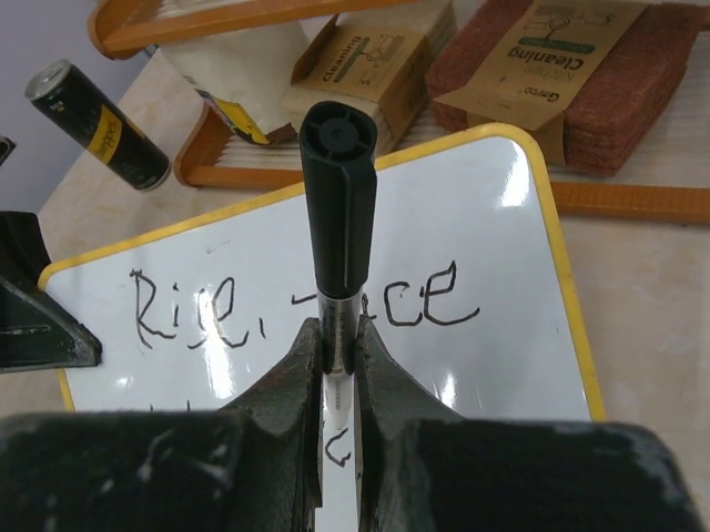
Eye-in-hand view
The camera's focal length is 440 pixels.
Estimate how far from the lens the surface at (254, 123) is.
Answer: 414 mm
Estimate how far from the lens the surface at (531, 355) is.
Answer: 189 mm
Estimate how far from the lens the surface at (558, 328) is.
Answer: 184 mm
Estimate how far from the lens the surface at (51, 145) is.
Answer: 643 mm
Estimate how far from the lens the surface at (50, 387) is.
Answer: 425 mm
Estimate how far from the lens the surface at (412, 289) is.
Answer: 201 mm
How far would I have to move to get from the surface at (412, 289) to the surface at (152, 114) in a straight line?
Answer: 565 mm
